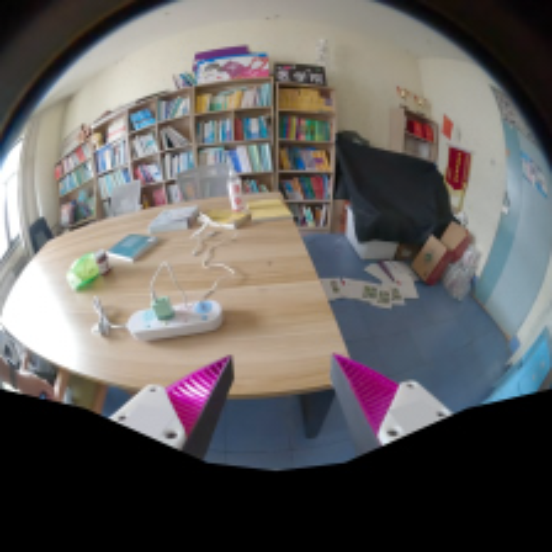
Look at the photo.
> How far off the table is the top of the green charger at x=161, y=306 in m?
0.085 meters
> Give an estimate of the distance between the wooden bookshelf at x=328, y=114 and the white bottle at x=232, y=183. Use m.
1.759 meters
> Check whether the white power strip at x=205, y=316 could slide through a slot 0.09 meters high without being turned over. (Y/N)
Y
